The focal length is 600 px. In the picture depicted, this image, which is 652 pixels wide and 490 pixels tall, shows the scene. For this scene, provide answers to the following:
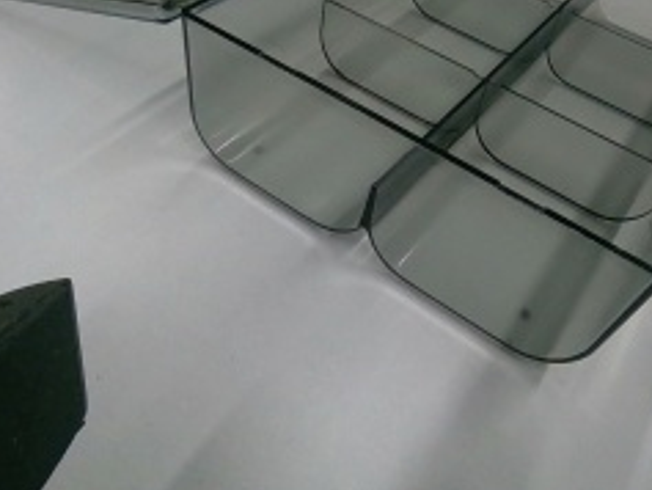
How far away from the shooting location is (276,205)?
17.2cm

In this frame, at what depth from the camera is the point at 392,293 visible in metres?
0.16

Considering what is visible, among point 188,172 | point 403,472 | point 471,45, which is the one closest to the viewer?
point 403,472

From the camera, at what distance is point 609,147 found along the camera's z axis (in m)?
0.21

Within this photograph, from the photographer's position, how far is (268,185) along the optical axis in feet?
0.55

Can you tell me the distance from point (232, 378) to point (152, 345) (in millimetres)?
21

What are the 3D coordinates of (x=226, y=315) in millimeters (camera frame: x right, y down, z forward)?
(-25, 17, 148)

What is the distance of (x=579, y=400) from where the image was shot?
145 millimetres

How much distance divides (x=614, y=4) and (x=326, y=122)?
0.21 meters

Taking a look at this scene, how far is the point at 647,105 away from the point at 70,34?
21.1cm

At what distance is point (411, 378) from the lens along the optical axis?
143 millimetres

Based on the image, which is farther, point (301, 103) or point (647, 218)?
point (647, 218)

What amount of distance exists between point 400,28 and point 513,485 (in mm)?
175

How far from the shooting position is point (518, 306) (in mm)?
138

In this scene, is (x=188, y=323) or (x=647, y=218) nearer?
(x=188, y=323)

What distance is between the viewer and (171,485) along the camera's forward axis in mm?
121

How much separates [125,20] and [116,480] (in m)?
0.17

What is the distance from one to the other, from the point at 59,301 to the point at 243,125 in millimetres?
88

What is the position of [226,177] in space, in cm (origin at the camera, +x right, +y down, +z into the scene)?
(-2.9, -2.0, 17.6)

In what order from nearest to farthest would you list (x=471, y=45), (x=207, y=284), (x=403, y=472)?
(x=403, y=472) → (x=207, y=284) → (x=471, y=45)

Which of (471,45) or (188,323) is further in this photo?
(471,45)

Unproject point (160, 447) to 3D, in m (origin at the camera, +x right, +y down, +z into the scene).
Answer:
(-0.035, 0.043, 0.125)

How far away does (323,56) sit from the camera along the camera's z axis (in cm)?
20.7
